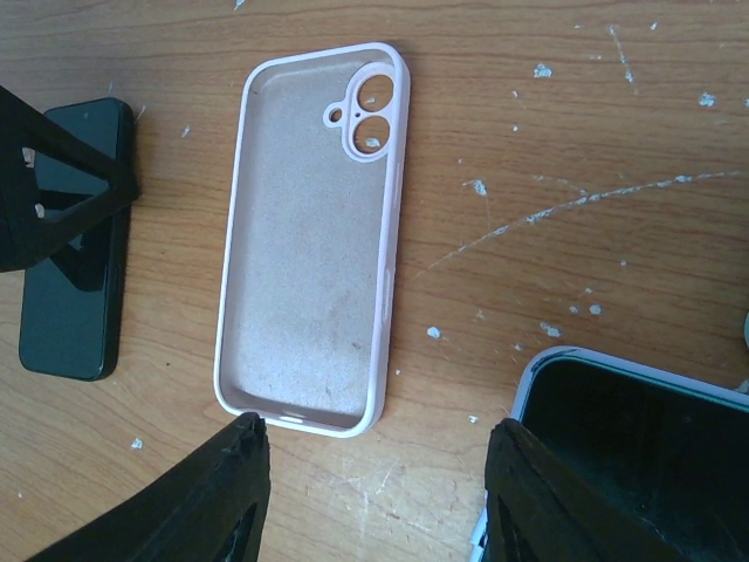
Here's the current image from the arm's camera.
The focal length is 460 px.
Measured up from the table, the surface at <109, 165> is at 0.021 m.
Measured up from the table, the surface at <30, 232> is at 0.060 m.
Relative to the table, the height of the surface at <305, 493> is 0.000 m.
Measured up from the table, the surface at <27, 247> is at 0.061 m.
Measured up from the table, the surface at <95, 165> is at 0.030 m.
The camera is 0.166 m above the table.
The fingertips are 0.075 m off the table.
